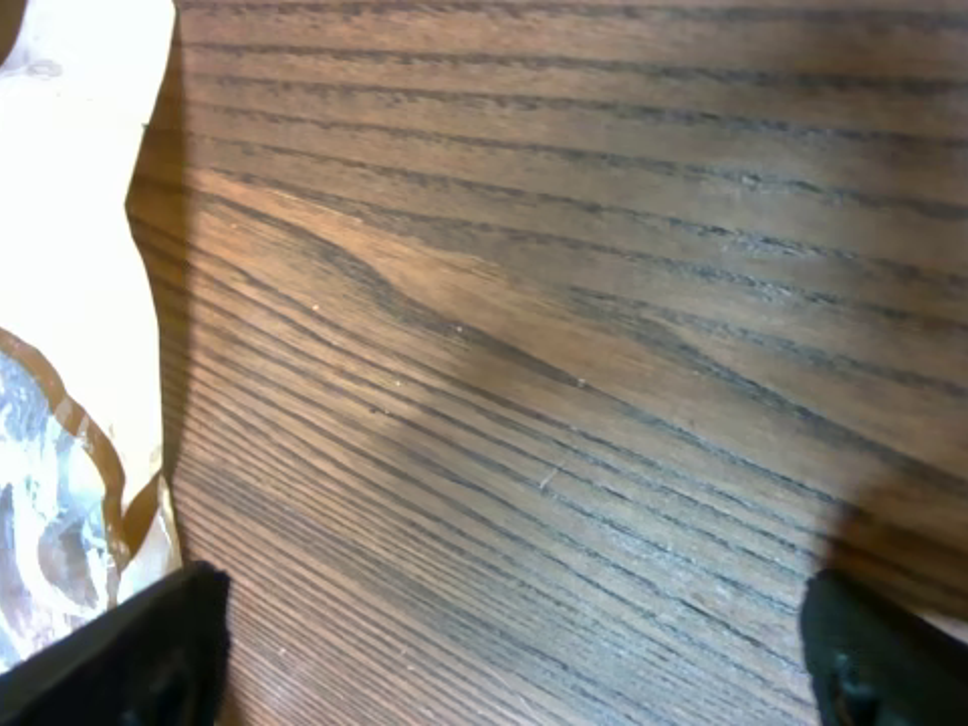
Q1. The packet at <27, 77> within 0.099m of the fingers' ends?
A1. No

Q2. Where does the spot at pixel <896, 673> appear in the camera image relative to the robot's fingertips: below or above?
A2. Below

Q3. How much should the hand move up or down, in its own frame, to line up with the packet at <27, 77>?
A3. Up by 0.069m

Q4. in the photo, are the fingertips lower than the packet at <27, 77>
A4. Yes

